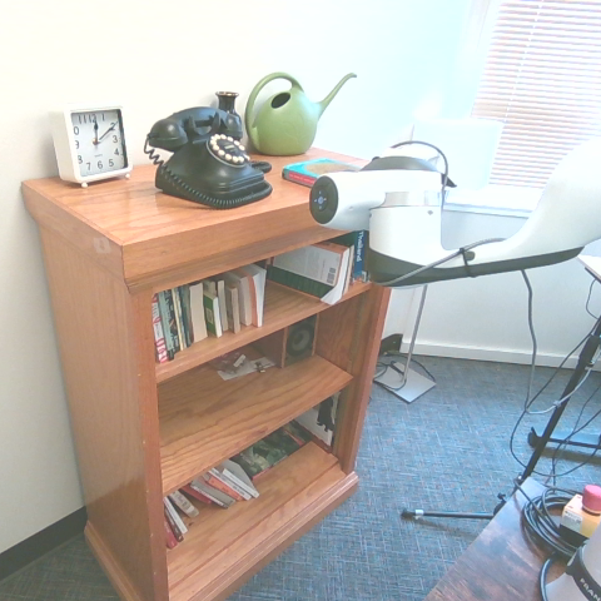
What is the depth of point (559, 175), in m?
0.572
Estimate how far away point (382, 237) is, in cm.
68.8
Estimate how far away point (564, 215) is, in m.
0.568
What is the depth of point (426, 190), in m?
0.663
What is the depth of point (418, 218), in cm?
66.6
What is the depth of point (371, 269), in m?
0.709
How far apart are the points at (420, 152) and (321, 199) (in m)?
0.202
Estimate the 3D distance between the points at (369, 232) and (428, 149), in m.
0.201
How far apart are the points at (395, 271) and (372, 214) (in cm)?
8.7
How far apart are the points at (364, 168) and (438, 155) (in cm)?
19.5
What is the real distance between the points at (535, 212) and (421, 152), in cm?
24.4
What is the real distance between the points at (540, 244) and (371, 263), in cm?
20.5
